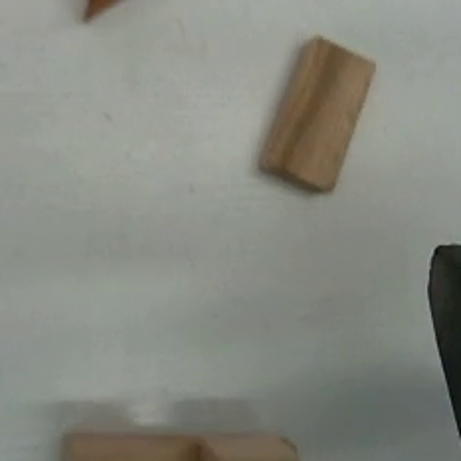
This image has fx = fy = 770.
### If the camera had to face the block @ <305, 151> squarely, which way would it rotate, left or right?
right

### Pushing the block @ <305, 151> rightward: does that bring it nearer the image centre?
no

